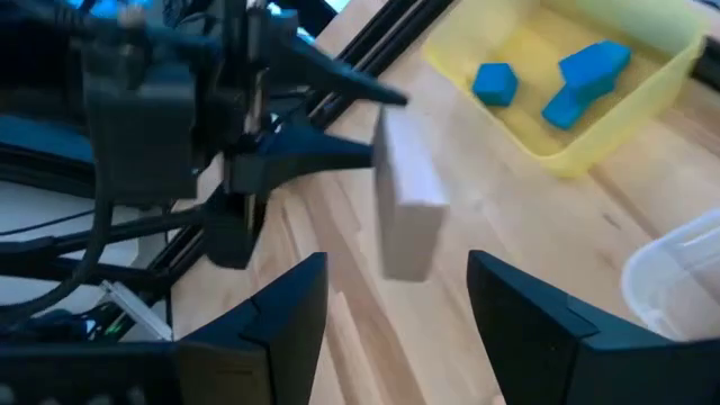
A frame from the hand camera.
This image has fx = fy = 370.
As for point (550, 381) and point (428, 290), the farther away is point (428, 290).
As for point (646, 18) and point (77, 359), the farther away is point (646, 18).
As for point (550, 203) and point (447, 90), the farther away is point (447, 90).
